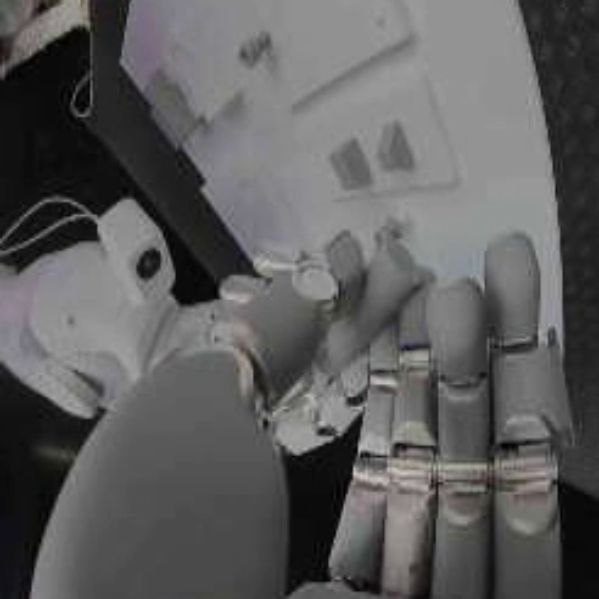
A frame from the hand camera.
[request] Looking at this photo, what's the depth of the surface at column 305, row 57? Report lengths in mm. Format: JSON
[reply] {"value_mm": 190}
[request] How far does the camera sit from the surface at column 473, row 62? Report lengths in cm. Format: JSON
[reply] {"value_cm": 13.1}
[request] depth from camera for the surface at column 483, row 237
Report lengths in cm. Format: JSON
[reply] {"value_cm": 19.0}
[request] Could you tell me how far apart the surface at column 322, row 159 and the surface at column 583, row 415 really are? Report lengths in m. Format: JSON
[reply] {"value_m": 0.262}
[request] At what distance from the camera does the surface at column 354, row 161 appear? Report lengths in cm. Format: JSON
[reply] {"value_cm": 21.0}
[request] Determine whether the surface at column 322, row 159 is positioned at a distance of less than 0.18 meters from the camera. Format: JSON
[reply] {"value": false}
